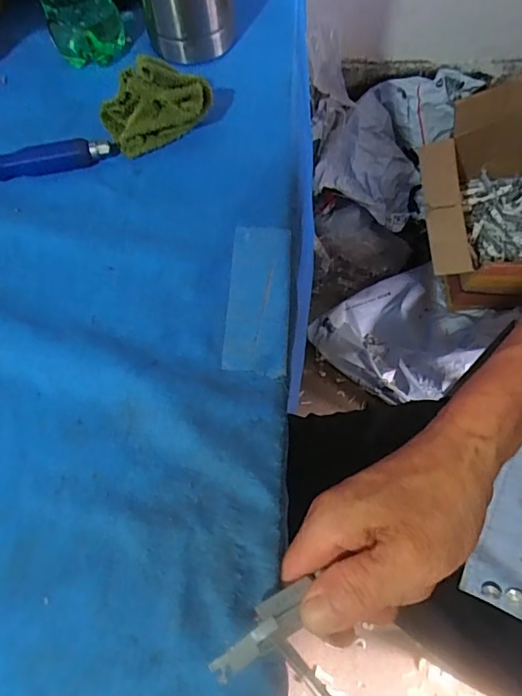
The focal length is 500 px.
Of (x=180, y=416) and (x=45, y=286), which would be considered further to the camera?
(x=45, y=286)

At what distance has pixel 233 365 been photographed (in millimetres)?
320

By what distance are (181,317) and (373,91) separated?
2.565 ft

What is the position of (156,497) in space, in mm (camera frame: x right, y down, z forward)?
(-61, 87, 288)

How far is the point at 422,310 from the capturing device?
1009 millimetres

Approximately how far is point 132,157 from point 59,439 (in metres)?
0.227

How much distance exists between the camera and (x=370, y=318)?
1009 mm

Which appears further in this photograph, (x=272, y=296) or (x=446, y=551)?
(x=272, y=296)

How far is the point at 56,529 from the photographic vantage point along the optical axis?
0.927 ft

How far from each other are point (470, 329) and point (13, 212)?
2.595 ft

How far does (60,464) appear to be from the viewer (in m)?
0.299

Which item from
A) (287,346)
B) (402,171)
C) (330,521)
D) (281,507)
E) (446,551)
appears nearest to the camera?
(446,551)

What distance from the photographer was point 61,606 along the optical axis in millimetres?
266

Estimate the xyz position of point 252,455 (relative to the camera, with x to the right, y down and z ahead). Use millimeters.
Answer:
(-5, 64, 294)

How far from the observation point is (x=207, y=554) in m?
0.274

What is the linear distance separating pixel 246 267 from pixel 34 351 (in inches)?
6.00

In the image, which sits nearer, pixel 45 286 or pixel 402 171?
pixel 45 286

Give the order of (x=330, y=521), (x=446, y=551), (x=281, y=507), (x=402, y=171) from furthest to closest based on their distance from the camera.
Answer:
(x=402, y=171) → (x=281, y=507) → (x=330, y=521) → (x=446, y=551)

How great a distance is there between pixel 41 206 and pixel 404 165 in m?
0.789

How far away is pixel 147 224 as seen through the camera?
1.207 ft

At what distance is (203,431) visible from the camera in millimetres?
297

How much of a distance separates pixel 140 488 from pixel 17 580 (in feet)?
0.261

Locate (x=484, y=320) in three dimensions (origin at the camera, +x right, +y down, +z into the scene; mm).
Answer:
(408, -49, 908)
